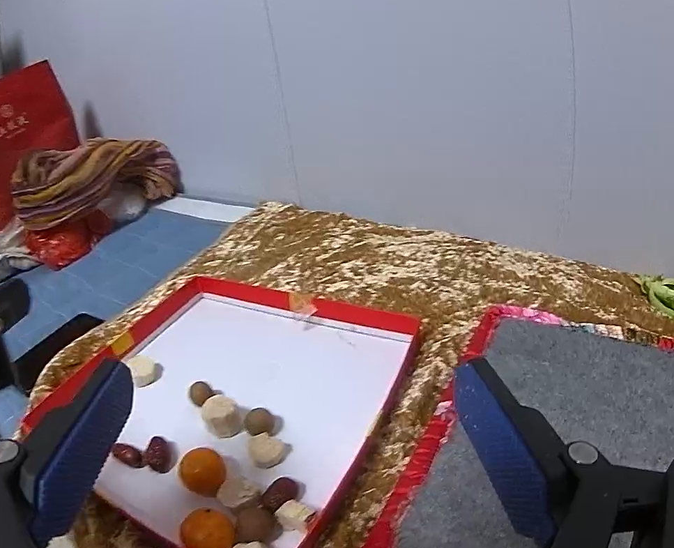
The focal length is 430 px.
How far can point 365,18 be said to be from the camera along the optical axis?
444 millimetres

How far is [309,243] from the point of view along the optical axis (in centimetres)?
54.7

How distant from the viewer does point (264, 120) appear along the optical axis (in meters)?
0.599

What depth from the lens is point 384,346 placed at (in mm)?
385

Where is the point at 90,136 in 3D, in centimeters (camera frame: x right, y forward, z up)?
(-59.3, 88.0, 33.1)

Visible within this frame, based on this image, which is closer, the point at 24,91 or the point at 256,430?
the point at 256,430

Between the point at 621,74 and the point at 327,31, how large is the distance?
1.158 ft

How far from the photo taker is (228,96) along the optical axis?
60.8cm

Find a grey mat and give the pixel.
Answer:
(645, 456)

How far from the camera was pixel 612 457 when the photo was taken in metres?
0.245

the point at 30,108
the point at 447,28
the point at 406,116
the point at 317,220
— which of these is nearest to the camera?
the point at 447,28

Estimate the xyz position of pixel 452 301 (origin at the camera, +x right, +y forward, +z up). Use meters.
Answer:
(0.115, 0.421, -0.028)

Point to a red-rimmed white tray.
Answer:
[353,317]

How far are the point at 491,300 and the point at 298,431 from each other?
0.763 ft

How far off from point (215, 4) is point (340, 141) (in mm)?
288

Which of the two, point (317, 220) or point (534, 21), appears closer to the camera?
point (534, 21)

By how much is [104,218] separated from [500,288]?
2.142ft

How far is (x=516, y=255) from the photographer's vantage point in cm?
47.4

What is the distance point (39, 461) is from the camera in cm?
6.4
